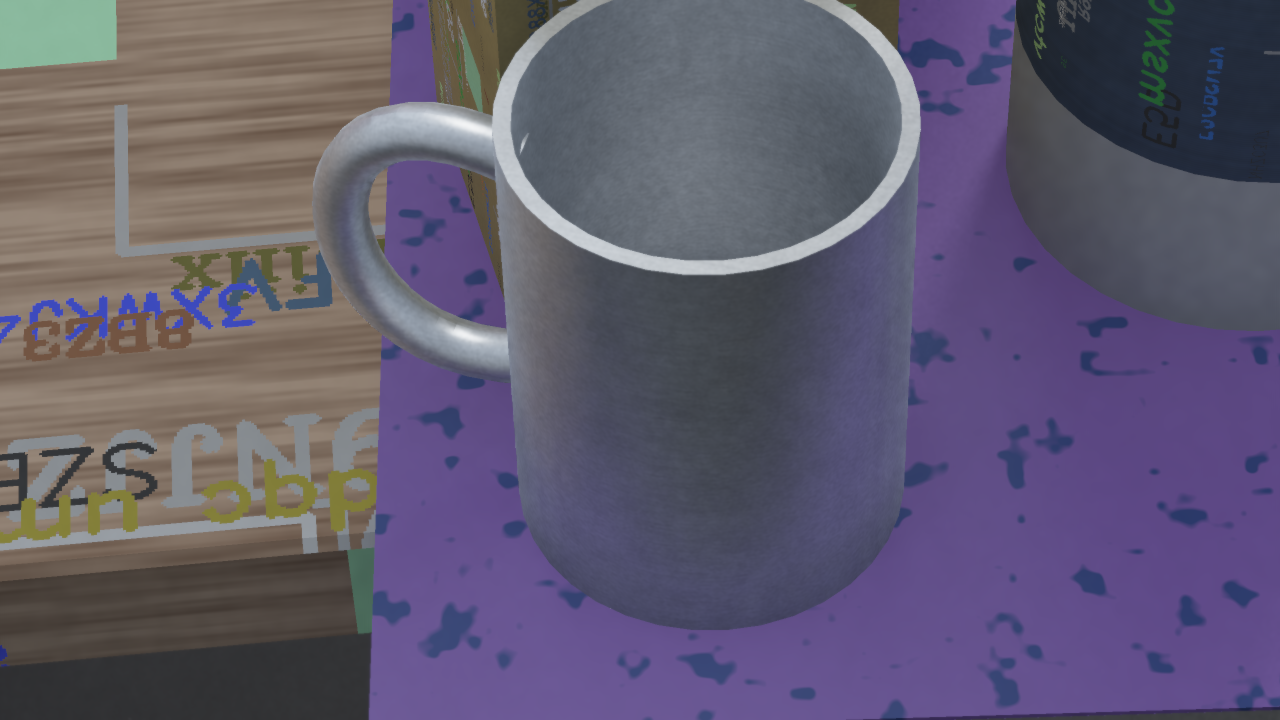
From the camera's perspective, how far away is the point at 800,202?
2.189ft

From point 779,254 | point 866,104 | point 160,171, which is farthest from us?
point 160,171

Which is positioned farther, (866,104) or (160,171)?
(160,171)

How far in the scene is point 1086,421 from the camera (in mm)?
689

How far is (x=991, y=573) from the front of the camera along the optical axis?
26.23 inches

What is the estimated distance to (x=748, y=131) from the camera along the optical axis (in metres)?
0.659

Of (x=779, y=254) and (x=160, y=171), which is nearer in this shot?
(x=779, y=254)

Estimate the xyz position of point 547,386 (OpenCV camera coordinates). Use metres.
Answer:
(-0.015, 0.004, 0.630)

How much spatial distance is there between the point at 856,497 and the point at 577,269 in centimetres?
7.8

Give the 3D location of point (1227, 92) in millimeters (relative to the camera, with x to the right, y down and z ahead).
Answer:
(103, -47, 657)

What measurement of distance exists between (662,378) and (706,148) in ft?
0.222

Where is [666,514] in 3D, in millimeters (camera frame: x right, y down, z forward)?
(4, 26, 636)

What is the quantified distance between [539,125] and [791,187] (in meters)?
0.054

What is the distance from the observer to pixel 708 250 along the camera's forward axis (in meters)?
0.684

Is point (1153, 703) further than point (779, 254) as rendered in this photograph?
Yes

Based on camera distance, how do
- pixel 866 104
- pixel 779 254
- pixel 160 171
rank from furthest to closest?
1. pixel 160 171
2. pixel 866 104
3. pixel 779 254

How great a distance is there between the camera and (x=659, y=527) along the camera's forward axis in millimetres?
639

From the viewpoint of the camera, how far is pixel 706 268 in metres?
0.591

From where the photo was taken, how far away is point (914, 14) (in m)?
0.760

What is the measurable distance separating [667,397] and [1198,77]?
117 millimetres

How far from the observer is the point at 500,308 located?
71.0 cm

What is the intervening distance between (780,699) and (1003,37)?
0.170 metres

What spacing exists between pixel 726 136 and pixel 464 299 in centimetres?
7.6
